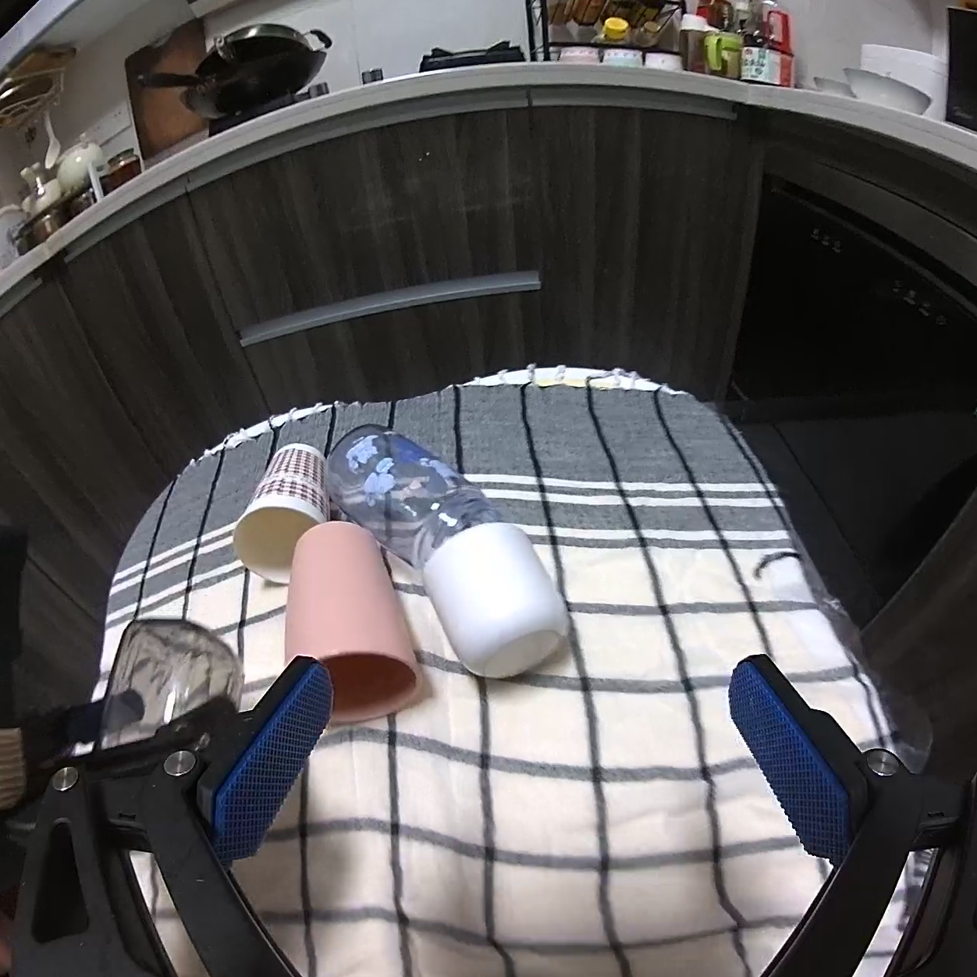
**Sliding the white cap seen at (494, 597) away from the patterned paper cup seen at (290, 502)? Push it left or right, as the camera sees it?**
right

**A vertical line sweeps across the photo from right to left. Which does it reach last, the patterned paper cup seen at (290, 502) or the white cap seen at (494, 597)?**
the patterned paper cup

